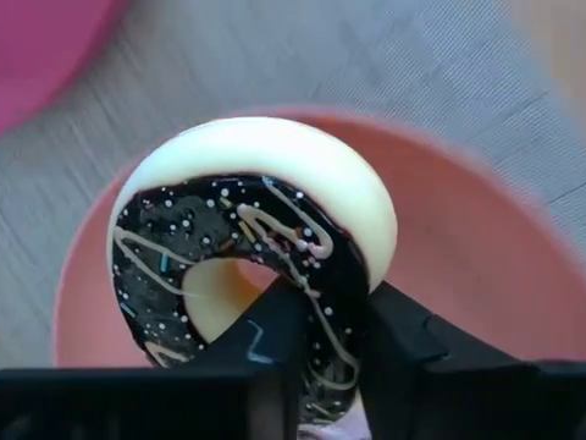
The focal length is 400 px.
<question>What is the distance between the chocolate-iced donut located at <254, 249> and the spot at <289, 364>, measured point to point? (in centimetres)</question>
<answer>2.9cm</answer>
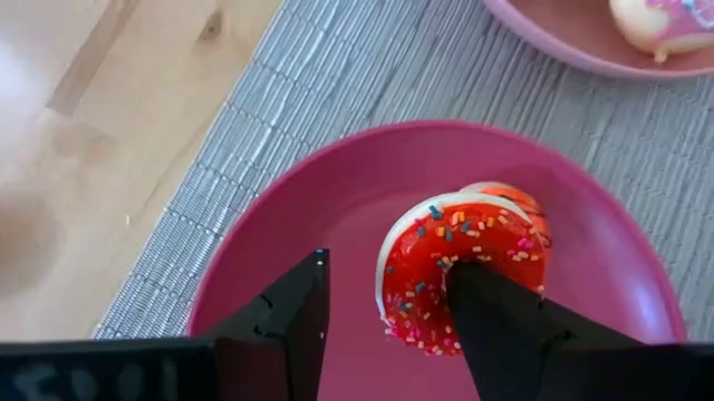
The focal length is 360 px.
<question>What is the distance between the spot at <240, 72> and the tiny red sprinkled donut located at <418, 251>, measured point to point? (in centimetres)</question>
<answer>13.0cm</answer>
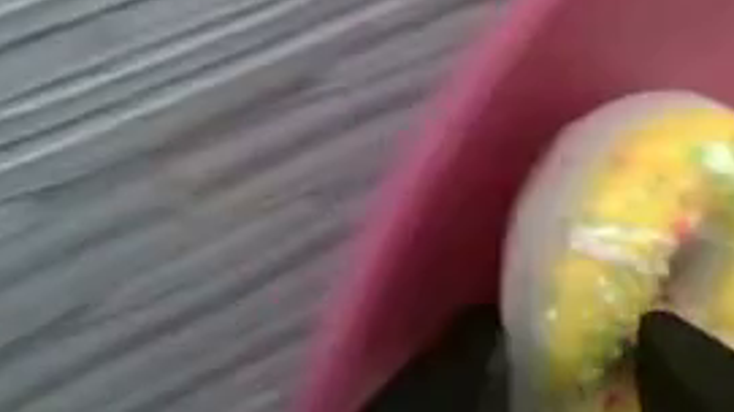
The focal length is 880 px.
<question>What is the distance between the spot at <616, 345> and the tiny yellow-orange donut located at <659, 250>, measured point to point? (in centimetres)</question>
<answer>1.2cm</answer>
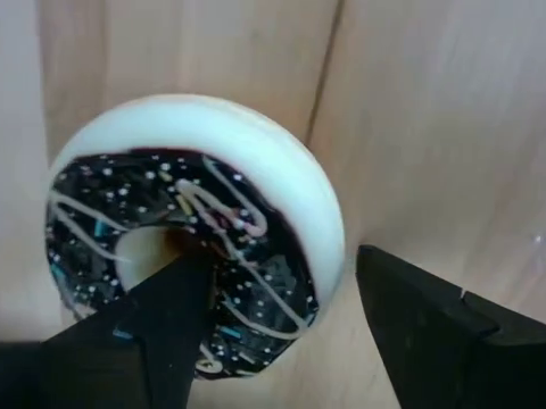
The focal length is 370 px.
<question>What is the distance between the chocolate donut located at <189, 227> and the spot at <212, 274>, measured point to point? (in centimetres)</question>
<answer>1.5cm</answer>
